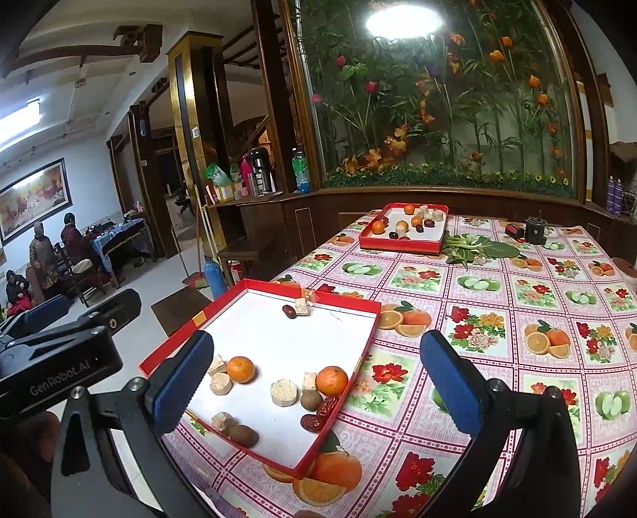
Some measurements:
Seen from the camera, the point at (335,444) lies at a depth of 18.8 cm.
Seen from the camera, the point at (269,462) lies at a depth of 15.3 cm.
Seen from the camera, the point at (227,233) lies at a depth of 220.5 cm.
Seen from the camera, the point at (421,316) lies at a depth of 34.4 cm.
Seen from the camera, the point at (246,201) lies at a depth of 174.4 cm.
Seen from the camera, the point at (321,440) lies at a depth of 17.8 cm.
